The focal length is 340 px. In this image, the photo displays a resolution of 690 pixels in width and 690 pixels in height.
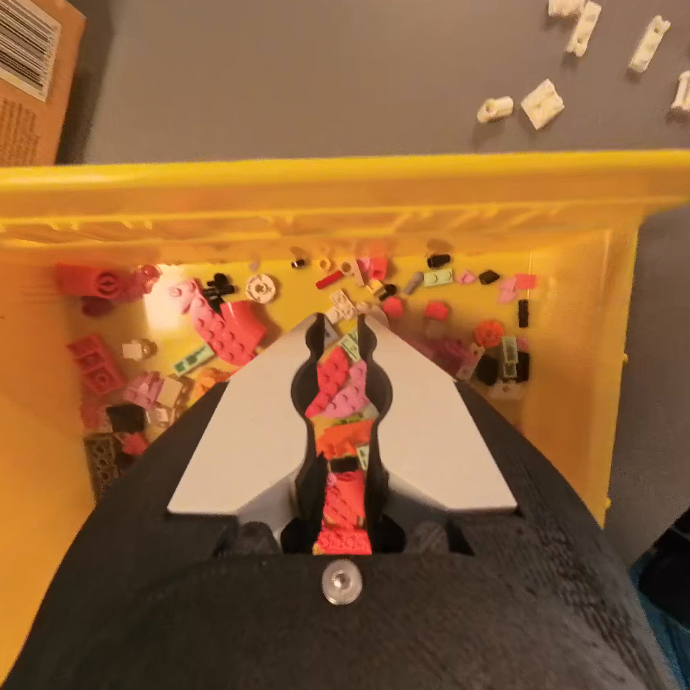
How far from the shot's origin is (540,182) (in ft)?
0.317

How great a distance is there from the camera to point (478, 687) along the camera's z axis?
0.130 feet

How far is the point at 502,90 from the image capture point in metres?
0.179

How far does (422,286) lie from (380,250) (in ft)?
0.122

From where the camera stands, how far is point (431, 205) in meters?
0.110

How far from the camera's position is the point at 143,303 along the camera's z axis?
0.187m

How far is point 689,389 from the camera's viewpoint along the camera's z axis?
21.2 cm

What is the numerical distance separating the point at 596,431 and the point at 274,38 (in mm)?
250

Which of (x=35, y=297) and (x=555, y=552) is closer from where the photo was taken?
(x=555, y=552)

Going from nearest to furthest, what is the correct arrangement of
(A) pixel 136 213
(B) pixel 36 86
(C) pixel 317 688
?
(C) pixel 317 688, (A) pixel 136 213, (B) pixel 36 86

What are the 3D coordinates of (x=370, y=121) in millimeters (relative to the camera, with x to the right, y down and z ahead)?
(13, -118, 179)

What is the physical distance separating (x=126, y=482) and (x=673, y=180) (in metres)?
0.163

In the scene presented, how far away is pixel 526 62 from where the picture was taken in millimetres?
177

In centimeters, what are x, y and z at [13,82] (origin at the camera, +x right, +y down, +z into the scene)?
(-14.0, -11.1, 14.5)

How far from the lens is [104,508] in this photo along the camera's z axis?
0.207 feet

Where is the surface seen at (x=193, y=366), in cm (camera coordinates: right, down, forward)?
(-8.4, 1.2, 18.7)

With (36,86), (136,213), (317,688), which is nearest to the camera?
(317,688)

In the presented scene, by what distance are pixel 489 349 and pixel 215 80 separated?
20.5cm

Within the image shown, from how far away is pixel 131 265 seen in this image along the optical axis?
0.177 metres

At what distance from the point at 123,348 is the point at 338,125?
0.544ft

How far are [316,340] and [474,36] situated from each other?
18.1 cm

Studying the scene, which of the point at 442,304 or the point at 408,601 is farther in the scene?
the point at 442,304

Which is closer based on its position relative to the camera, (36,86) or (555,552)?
(555,552)
